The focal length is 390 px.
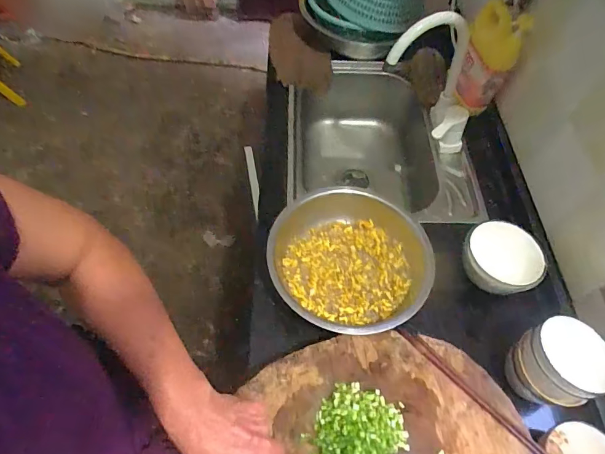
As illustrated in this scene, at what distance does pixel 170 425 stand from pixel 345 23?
85.6cm

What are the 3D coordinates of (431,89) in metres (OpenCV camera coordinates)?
(0.339, -0.360, 1.023)

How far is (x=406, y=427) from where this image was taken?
527 mm

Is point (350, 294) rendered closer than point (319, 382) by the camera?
No

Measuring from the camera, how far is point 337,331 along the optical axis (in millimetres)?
586

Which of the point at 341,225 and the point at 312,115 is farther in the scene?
the point at 312,115

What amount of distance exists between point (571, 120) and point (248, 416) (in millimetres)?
814

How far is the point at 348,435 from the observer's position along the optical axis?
494 mm

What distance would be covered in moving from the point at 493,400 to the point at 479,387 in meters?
0.023

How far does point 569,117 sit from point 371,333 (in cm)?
60.9

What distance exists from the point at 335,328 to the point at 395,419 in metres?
0.145

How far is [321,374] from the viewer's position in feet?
1.841

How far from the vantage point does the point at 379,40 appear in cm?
93.6

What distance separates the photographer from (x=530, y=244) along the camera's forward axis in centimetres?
70.2

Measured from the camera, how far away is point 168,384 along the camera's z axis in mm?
373

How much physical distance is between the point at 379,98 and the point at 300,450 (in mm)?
910

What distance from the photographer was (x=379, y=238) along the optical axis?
743 millimetres

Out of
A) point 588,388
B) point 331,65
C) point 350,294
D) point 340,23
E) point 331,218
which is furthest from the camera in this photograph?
point 331,65

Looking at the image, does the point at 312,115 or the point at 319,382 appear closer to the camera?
the point at 319,382

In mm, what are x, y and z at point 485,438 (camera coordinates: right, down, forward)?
(245, 283, 522)

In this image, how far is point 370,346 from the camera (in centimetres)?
57.8

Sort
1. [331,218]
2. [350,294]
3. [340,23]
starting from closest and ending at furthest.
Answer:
[350,294] < [331,218] < [340,23]

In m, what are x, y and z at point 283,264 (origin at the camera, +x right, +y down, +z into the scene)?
(-0.034, 0.066, 0.690)
